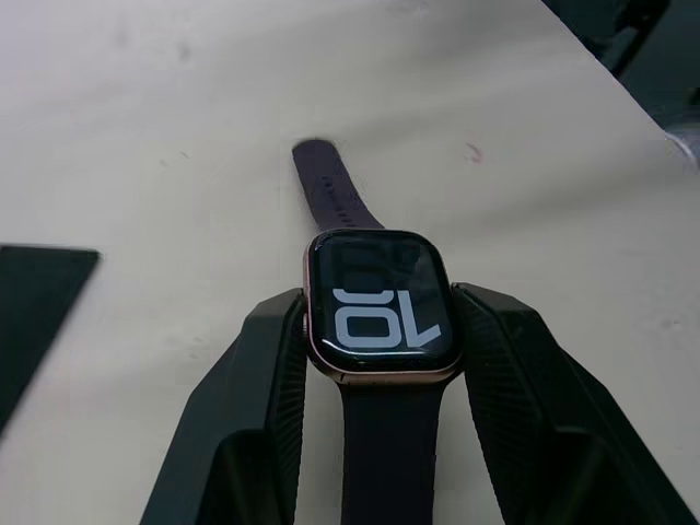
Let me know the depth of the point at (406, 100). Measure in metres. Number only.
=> 0.202
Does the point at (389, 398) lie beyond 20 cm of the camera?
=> no
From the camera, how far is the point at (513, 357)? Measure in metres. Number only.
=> 0.067
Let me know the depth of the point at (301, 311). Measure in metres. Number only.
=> 0.093
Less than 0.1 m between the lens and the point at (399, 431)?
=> yes
